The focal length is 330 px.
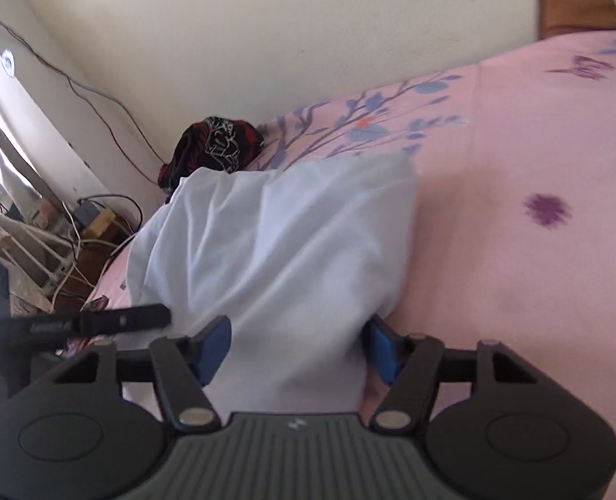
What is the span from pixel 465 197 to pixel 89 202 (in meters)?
0.840

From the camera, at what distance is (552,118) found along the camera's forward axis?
0.614 ft

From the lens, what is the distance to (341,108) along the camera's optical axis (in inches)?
17.53

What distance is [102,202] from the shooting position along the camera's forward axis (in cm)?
72.5

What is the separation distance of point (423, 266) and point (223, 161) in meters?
0.361

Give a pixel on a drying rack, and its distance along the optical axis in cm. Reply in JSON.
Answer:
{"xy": [34, 233], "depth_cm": 60.3}

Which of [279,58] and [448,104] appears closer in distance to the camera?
[448,104]

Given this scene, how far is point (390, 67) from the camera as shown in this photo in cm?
40.7

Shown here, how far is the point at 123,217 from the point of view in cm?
75.6

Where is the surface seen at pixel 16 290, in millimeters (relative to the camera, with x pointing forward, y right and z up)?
(510, -632, -94)

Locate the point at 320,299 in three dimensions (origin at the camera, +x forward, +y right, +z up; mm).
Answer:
(162, 6, -24)

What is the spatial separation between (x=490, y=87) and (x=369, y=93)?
200mm

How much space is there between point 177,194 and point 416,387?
0.813 feet

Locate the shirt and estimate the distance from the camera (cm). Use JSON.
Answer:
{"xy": [275, 246], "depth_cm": 19.4}

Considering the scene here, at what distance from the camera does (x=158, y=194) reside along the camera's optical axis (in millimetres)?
801

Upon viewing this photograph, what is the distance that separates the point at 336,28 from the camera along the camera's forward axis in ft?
1.277

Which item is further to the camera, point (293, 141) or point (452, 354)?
point (293, 141)

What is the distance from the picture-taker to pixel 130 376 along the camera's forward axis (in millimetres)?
79

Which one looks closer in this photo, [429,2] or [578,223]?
[578,223]
